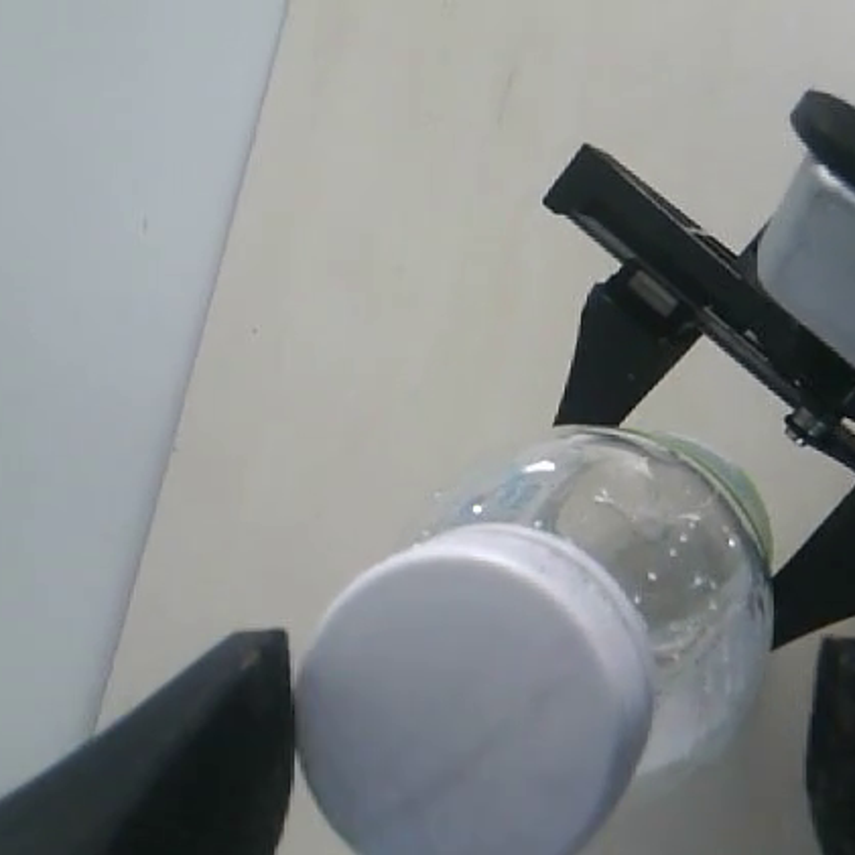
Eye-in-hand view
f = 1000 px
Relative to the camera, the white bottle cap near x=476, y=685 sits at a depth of 10 cm.
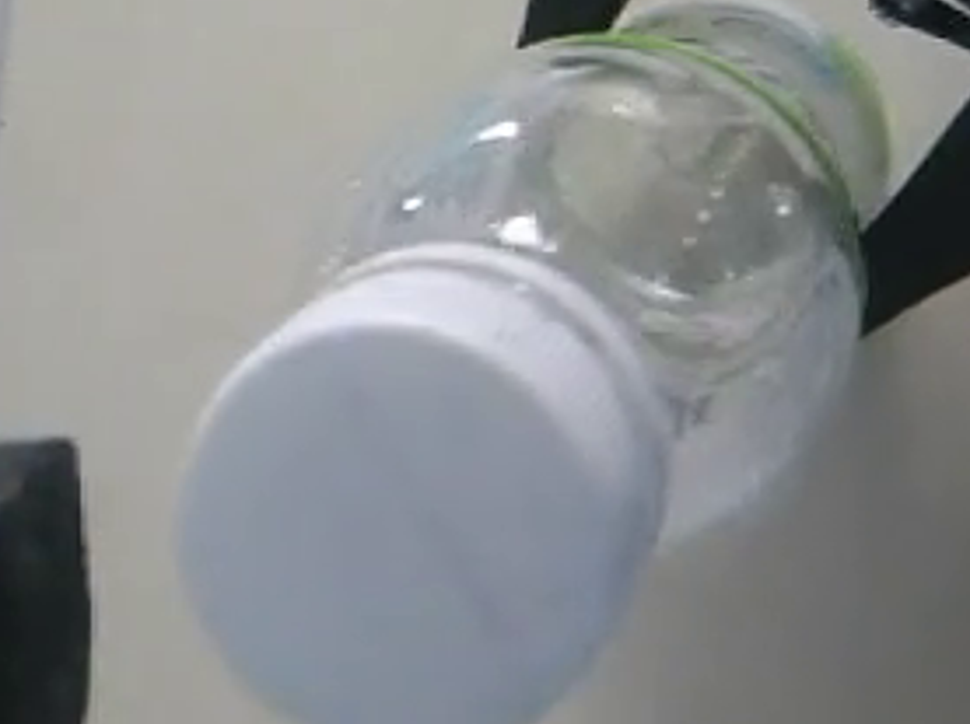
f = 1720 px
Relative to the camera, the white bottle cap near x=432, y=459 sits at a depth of 13 cm.
